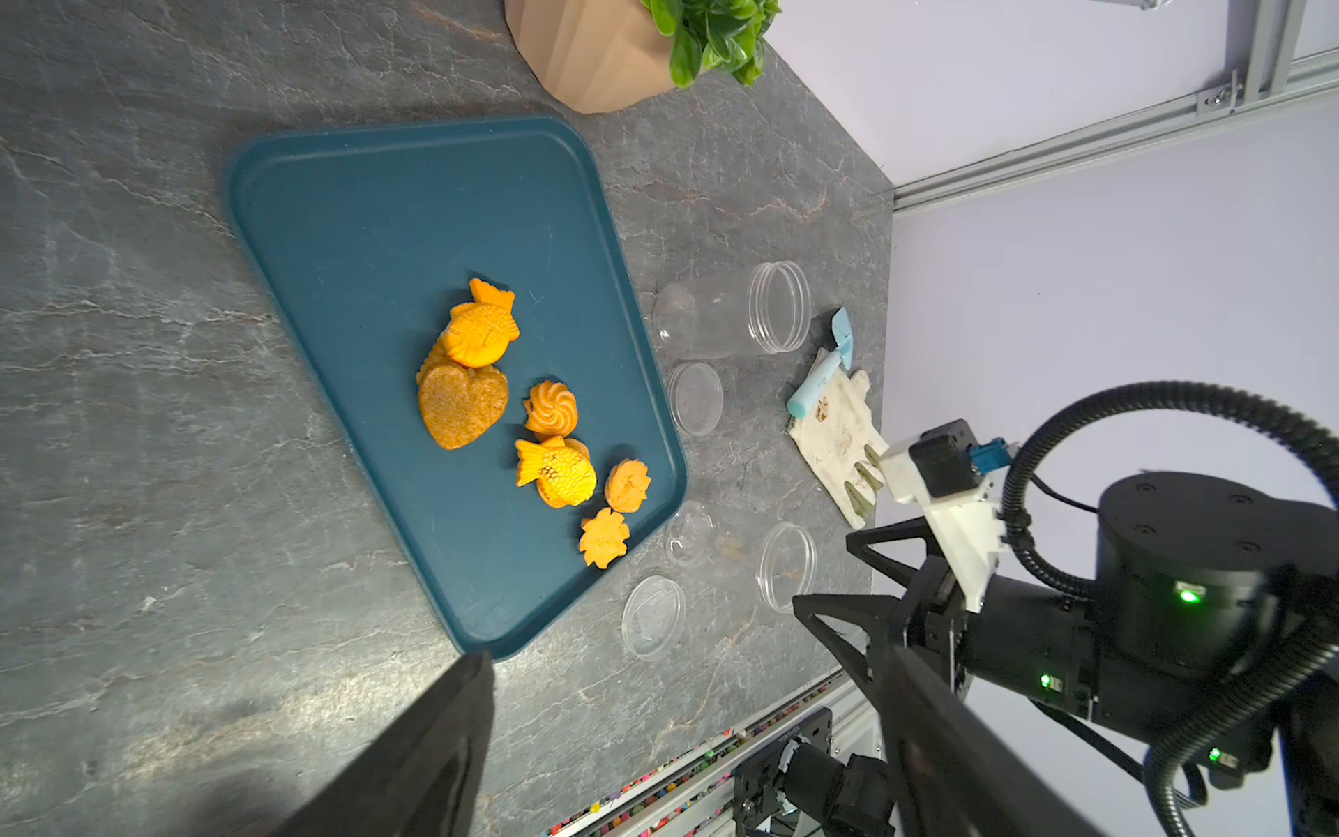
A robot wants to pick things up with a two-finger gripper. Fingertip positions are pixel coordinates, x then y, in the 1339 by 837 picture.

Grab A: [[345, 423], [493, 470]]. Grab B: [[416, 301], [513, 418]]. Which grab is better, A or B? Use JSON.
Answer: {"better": "B", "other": "slips"}

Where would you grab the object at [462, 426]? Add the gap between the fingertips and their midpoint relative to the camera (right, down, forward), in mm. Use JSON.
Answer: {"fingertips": [[406, 340], [512, 379]], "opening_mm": 66, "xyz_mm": [-131, -30, 291]}

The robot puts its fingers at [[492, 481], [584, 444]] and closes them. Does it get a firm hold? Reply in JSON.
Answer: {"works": false, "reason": "blocked"}

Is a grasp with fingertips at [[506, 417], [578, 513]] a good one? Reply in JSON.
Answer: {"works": true}

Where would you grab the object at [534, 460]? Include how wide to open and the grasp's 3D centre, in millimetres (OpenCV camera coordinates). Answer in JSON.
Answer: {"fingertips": [[545, 420], [555, 525]], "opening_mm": 71, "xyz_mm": [-88, 40, 335]}

